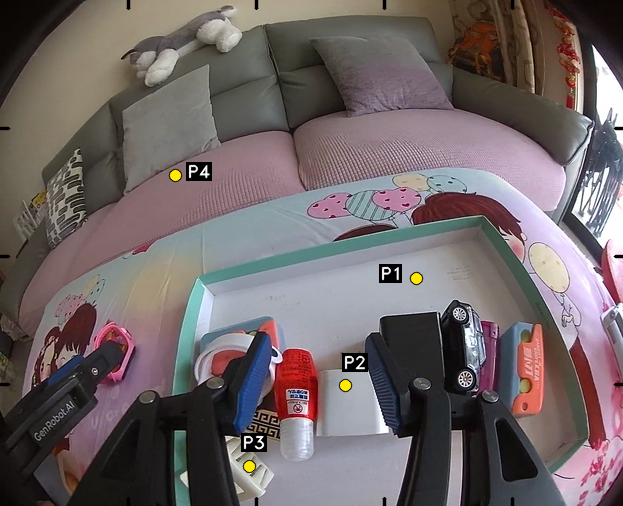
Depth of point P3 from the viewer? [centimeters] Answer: 10.8
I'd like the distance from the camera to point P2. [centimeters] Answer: 13.0
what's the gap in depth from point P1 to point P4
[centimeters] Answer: 35.4
